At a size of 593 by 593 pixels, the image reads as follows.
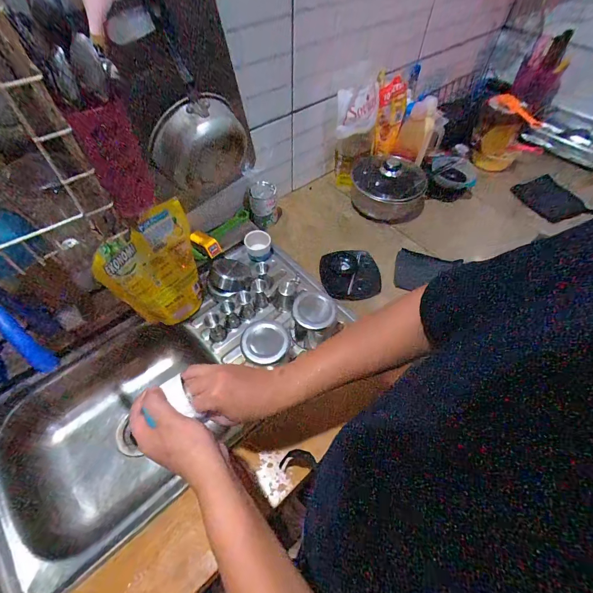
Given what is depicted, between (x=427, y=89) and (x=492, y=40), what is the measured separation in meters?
0.507

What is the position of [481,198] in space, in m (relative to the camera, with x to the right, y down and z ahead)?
(0.590, -0.314, 1.027)

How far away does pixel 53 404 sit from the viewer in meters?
0.685

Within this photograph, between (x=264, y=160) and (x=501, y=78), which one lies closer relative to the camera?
(x=264, y=160)

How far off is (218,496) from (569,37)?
1608 millimetres

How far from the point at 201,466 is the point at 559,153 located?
1.492 m

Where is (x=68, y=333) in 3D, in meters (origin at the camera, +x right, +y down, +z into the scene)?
(-0.489, 0.079, 0.690)

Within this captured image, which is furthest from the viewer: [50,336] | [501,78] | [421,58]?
[501,78]

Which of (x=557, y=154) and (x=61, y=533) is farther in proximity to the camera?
(x=557, y=154)

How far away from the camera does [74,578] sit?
49.7 cm

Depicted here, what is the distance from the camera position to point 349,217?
949 millimetres

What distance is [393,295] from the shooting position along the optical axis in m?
0.781

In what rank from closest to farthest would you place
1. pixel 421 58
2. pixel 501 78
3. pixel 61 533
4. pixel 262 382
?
pixel 262 382 < pixel 61 533 < pixel 421 58 < pixel 501 78

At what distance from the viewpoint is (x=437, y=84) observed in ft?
3.821

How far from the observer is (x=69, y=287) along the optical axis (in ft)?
2.176

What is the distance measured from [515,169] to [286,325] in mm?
978

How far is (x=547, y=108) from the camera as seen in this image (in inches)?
45.53

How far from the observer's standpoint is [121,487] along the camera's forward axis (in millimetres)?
651

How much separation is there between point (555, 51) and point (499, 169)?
1.341ft

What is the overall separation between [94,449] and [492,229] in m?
1.235

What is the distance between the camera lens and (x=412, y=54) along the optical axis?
1041 millimetres

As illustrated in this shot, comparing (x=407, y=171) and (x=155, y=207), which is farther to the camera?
(x=407, y=171)

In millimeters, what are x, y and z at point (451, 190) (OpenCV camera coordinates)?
(485, -331, 1009)
